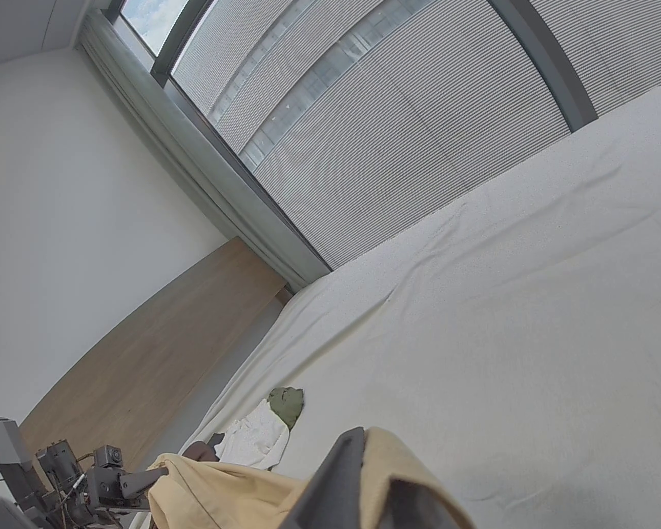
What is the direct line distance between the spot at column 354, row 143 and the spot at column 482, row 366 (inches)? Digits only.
44.1
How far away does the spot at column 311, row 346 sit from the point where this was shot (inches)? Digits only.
28.3
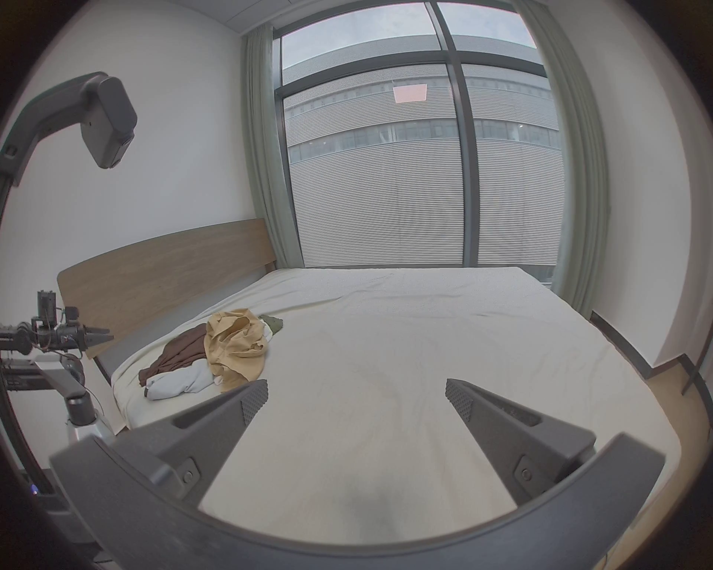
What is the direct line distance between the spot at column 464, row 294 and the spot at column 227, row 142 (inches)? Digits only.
76.2
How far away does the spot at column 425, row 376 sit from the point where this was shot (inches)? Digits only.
17.6
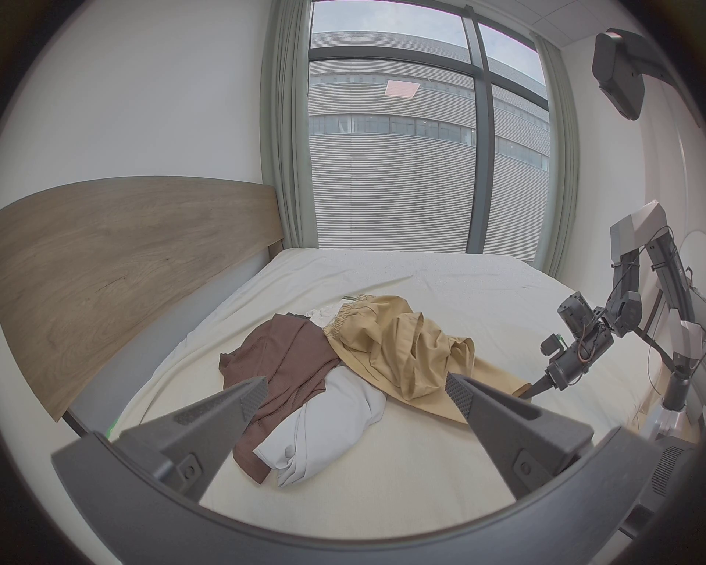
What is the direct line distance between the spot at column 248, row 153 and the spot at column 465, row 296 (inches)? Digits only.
56.4
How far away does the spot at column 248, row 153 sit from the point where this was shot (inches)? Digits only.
37.5
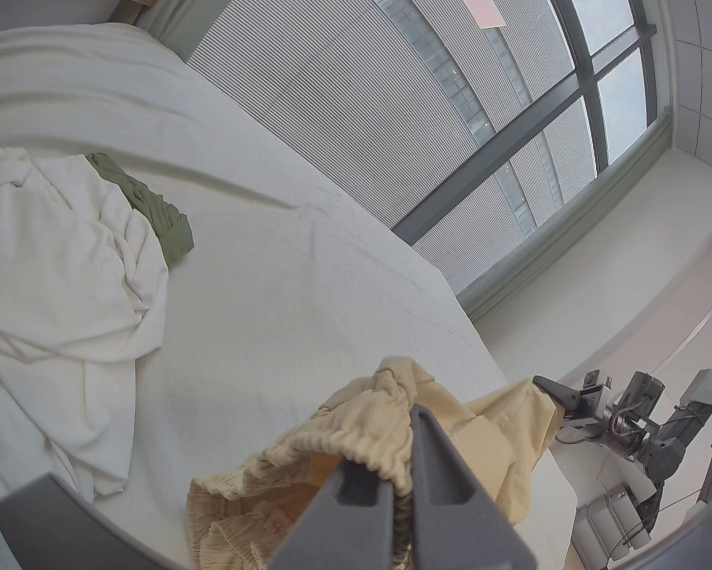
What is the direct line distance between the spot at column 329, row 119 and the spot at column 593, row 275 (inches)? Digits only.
81.8
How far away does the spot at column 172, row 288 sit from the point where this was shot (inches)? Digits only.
9.1
